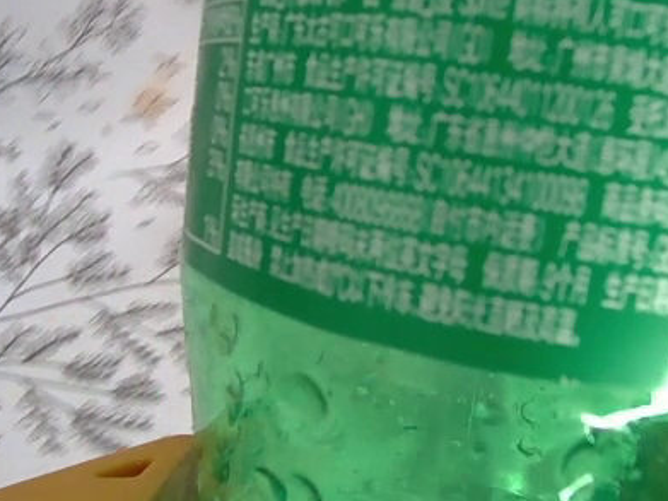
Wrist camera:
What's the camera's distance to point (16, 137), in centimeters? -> 23.5cm
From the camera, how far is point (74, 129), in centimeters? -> 24.1cm
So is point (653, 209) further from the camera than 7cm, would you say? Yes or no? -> No
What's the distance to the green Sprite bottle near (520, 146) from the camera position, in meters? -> 0.053m
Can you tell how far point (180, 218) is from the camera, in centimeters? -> 24.9cm
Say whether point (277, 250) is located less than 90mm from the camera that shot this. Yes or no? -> Yes
